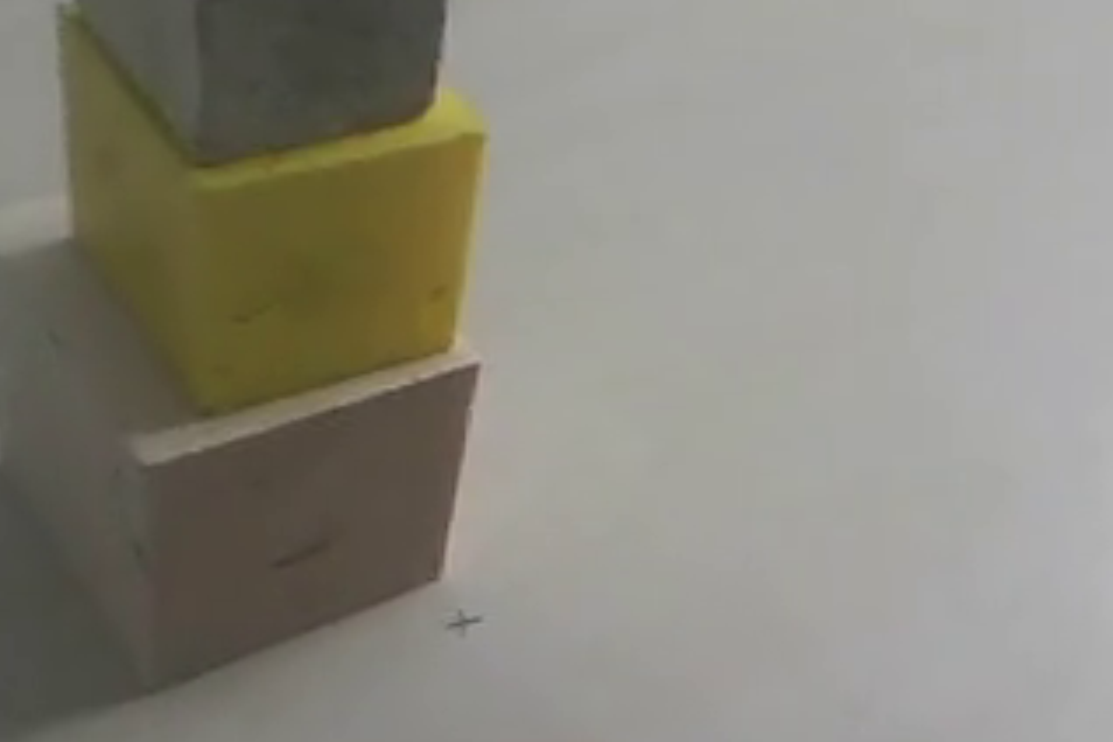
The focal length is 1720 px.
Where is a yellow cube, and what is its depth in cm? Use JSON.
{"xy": [302, 267], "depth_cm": 33.7}
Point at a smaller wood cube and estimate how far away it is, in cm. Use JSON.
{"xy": [232, 530], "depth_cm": 37.2}
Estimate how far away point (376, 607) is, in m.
0.431
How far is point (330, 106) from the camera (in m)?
0.318
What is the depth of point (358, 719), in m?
0.408
